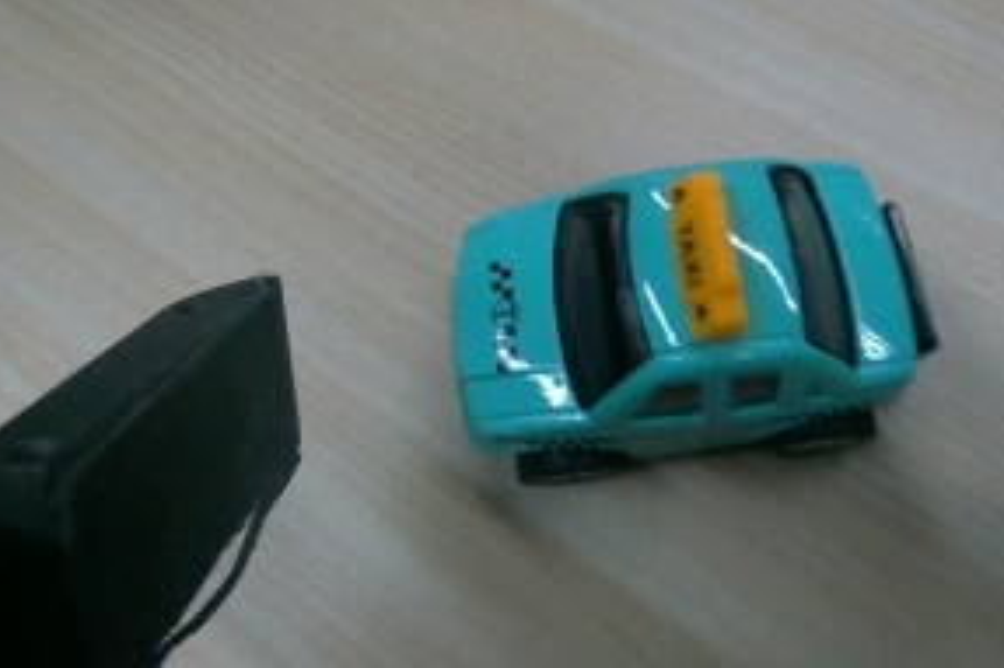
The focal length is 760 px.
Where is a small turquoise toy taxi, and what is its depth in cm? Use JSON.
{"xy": [687, 313], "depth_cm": 9.2}
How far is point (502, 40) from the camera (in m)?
0.15
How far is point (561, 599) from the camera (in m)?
0.11
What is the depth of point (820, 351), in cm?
9.2
